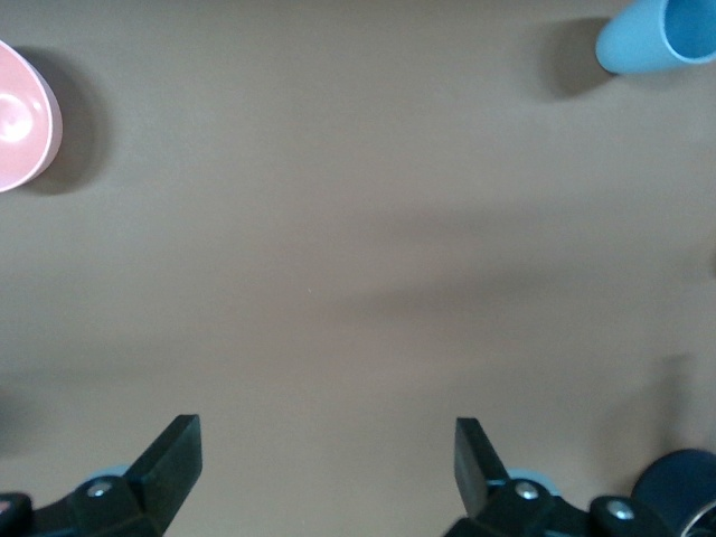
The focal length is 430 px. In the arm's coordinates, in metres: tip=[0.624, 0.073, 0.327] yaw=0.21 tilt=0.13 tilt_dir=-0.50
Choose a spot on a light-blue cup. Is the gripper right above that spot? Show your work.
Light-blue cup: pixel (657, 34)
Where the gripper would land: (319, 266)
Offset right in the picture ~ 0.302 m
Offset up in the picture ~ 0.218 m
Picture right, in the arm's axes = (cos(yaw), sin(yaw)) = (cos(0.21), sin(0.21)) = (0.978, 0.208)
Picture up, in the arm's axes = (-sin(yaw), cos(yaw)) = (-0.208, 0.978)
Move = offset right * picture right + offset up * picture up = 0.302 * (0.978, 0.208) + 0.218 * (-0.208, 0.978) = (0.250, 0.276) m
New position = tip + move = (0.624, 0.073) + (0.250, 0.276) = (0.874, 0.349) m
Length of the move = sqrt(0.250**2 + 0.276**2) = 0.372 m
Lined up (within 0.02 m)? 0.372 >= 0.02, so no
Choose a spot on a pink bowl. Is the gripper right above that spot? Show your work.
Pink bowl: pixel (30, 120)
Where the gripper would land: (319, 266)
Offset right in the picture ~ -0.266 m
Offset up in the picture ~ 0.154 m
Picture right, in the arm's axes = (cos(yaw), sin(yaw)) = (cos(0.21), sin(0.21)) = (0.978, 0.208)
Picture up, in the arm's axes = (-sin(yaw), cos(yaw)) = (-0.208, 0.978)
Move = offset right * picture right + offset up * picture up = -0.266 * (0.978, 0.208) + 0.154 * (-0.208, 0.978) = (-0.292, 0.095) m
New position = tip + move = (0.624, 0.073) + (-0.292, 0.095) = (0.332, 0.168) m
Length of the move = sqrt((-0.292)**2 + 0.095**2) = 0.307 m
Lined up (within 0.02 m)? 0.307 >= 0.02, so no
